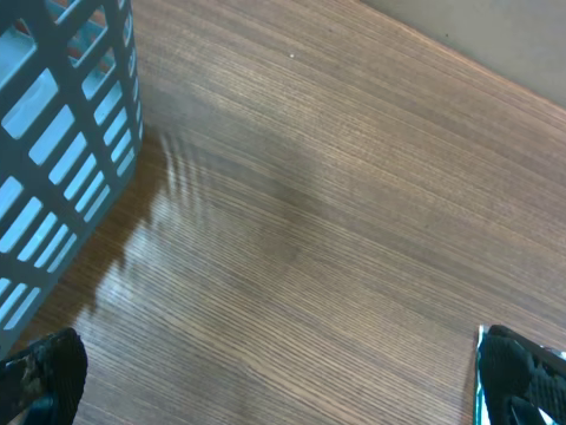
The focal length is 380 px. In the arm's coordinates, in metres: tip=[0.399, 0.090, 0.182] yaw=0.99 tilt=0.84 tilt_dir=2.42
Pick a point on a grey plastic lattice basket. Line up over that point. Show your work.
Grey plastic lattice basket: pixel (26, 124)
Going straight down, the gripper lands at: (242, 356)
Offset right in the picture ≈ -0.095 m
Offset up in the picture ≈ 0.080 m
Picture right, in the arm's axes = (cos(yaw), sin(yaw)) = (cos(0.99), sin(0.99)) = (0.549, 0.836)
Picture up, in the arm's axes = (-sin(yaw), cos(yaw)) = (-0.836, 0.549)
Move = offset right · picture right + offset up · picture up = -0.095 · (0.549, 0.836) + 0.080 · (-0.836, 0.549) = (-0.119, -0.035) m
New position = tip + move = (0.399, 0.090) + (-0.119, -0.035) = (0.280, 0.055) m
Length of the move = √((-0.119)² + (-0.035)²) = 0.124 m
Lined up to begin with (within 0.02 m)? 0.124 ≥ 0.02, so no
